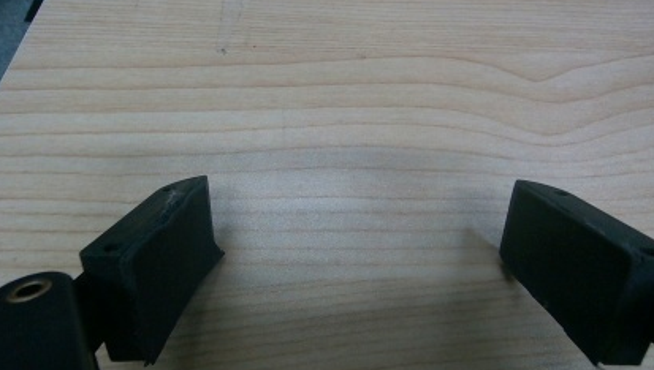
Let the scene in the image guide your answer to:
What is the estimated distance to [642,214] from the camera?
10.5cm

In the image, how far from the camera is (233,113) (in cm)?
11.9

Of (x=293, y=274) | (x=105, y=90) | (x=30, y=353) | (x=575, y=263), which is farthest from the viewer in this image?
(x=105, y=90)

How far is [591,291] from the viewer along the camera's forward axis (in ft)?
0.21

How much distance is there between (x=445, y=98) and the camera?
0.12m

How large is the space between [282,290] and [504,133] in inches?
3.52

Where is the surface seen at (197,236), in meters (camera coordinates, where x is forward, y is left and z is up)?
(0.078, 0.030, -0.012)

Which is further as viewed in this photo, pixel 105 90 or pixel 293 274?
pixel 105 90

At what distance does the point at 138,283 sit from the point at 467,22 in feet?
0.49

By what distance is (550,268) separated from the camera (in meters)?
0.07

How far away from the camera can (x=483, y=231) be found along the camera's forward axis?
102 mm

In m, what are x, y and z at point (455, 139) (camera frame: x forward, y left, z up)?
(0.116, -0.043, 0.015)

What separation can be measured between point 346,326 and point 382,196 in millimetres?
39

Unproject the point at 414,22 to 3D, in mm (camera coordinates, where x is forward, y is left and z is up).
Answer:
(141, -36, 67)

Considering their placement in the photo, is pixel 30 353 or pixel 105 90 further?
pixel 105 90

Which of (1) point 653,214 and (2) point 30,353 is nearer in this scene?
(2) point 30,353

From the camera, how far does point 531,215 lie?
0.08 meters

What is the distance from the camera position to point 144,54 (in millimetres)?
131

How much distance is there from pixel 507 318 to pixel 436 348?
0.02 m

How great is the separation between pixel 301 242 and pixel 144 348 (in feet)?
0.15

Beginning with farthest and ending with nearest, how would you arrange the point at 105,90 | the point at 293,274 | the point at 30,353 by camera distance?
the point at 105,90 → the point at 293,274 → the point at 30,353

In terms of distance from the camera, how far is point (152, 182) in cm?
10.7

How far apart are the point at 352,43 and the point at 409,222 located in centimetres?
7.6
